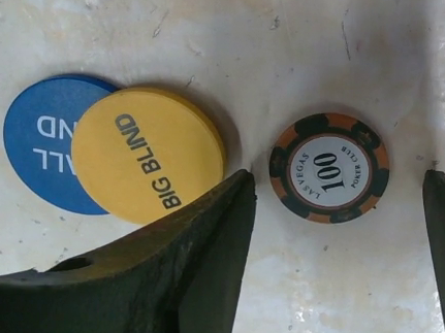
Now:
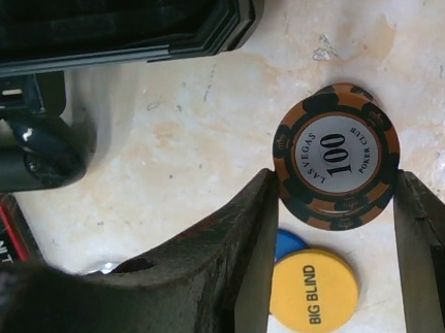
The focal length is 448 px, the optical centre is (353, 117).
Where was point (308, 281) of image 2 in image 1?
[133, 143]
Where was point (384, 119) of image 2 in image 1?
moved
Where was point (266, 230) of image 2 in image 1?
on the gripper
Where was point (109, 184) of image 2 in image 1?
out of view
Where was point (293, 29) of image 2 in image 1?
out of view
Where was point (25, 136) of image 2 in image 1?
out of view
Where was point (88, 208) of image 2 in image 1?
out of view
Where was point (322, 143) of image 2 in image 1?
moved
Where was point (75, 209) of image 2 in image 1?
out of view
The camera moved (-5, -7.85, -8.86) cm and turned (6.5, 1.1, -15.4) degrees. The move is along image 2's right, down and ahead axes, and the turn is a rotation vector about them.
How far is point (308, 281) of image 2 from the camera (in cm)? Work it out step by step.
Same point in image 1: (133, 143)
Lens distortion: small
Without the rotation = (133, 143) rotated by (-6.5, -1.1, 15.4) degrees = (115, 133)
Parallax in x = 115 - 308 = -193 px
Pixels from centre = 115 - 353 = -238 px
Depth = (focal length × move right - pixels from centre × move ahead) / parallax = (448 × (-5) - (-238) × (-8.86)) / (-193) = (-2240 - 2108.68) / (-193) = -4348.68 / (-193) = 22.5 cm
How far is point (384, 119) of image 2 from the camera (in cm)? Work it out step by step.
Same point in image 1: it moved, so can't triangulate
Depth by eye ≈ 13.6 cm
